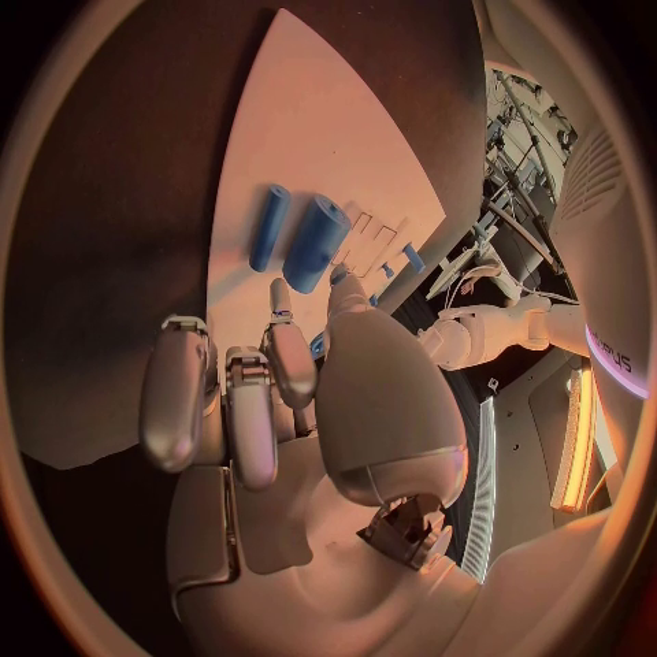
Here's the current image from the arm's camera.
What's the difference between how far the spot at (310,299) is and how far the spot at (158,311) is from the camera?

13.0 cm.

Please determine whether the spot at (252,188) is closer to the camera than the spot at (329,244). (Y/N)

Y.

Given the spot at (460,208) and the spot at (357,244), return the one farther from the camera.

The spot at (460,208).

Distance of the spot at (310,299) relative to the spot at (216,333)?

11.9 cm.

